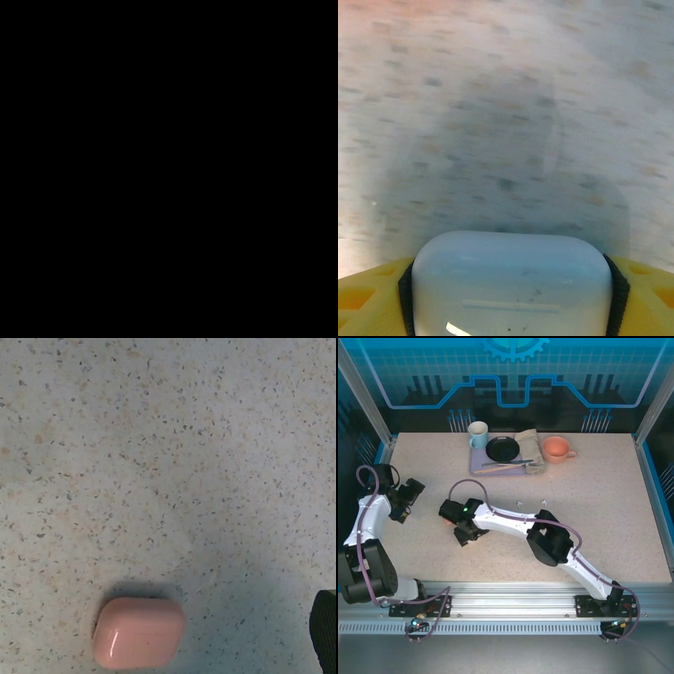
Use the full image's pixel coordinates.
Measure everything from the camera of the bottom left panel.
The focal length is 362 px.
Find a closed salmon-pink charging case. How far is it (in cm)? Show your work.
Location: (139, 632)
Edges: (92, 633), (183, 633)
Apparent size = 183 - 92 = 91 px
True size ≈ 5.9 cm
Distance from the camera = focal length * true size / apparent size = 362 * 5.9 / 91 = 23.5 cm
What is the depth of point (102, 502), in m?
0.21
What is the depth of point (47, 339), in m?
0.18
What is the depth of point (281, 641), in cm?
31.7
